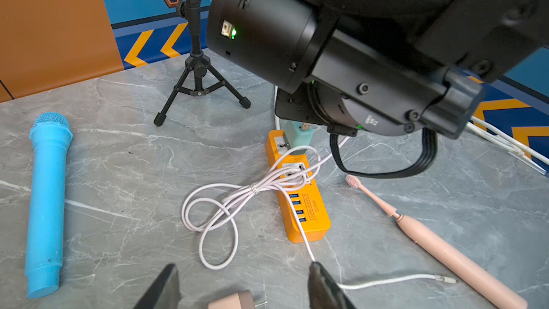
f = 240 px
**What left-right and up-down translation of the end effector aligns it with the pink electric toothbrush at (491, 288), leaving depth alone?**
About 28.4 cm to the right and 18.0 cm down.

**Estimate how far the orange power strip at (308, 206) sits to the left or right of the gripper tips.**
8.1 cm to the right, roughly.

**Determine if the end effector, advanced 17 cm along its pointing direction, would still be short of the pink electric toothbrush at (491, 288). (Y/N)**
N

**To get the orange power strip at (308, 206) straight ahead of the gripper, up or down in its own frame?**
In the gripper's frame, the vertical direction toward the orange power strip at (308, 206) is down.

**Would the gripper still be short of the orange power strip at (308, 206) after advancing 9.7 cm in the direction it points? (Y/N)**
Y

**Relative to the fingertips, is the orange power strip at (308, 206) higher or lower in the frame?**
The orange power strip at (308, 206) is higher in the frame.

